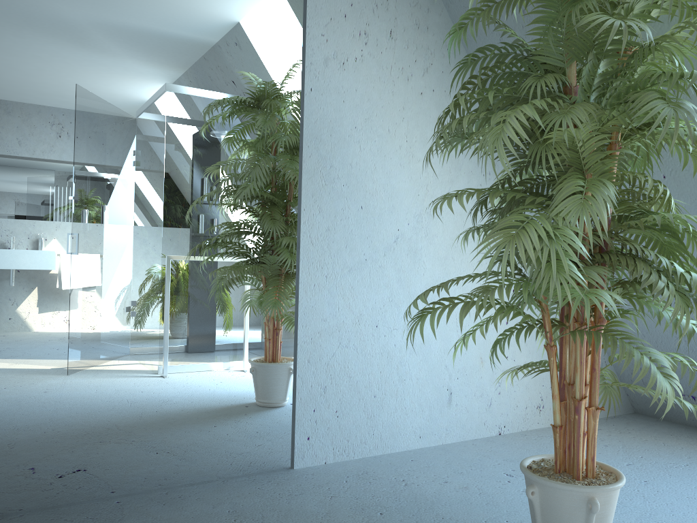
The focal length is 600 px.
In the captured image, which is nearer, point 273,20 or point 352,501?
point 352,501

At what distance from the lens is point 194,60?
2228mm

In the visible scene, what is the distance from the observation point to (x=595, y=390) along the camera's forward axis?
1.69 metres

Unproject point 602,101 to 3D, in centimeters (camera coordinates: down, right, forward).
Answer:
(-43, 69, 164)

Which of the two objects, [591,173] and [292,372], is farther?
[292,372]

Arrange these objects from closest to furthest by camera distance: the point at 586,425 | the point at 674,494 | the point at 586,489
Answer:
the point at 586,489
the point at 586,425
the point at 674,494

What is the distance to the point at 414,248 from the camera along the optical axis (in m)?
2.74

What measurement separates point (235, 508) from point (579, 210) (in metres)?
1.46

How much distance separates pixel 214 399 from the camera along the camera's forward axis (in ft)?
7.48

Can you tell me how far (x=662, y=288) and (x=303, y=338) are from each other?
1376 mm

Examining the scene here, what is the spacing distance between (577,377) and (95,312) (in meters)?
1.56

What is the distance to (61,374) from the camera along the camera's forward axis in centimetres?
201

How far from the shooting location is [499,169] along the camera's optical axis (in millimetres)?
3003

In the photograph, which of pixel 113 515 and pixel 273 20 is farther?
pixel 273 20

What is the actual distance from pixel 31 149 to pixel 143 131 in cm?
37

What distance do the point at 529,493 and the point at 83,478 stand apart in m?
1.45

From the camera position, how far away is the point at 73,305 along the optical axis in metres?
2.03

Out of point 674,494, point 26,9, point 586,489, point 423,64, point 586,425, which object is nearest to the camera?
point 586,489

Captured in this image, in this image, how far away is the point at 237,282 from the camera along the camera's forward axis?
91.5 inches

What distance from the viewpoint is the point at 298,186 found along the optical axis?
2.45 metres

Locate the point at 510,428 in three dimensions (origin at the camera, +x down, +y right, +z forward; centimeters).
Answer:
(85, 82, 306)

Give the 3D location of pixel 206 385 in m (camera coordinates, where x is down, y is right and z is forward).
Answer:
(0.46, -0.53, 2.26)

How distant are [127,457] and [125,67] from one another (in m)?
1.36
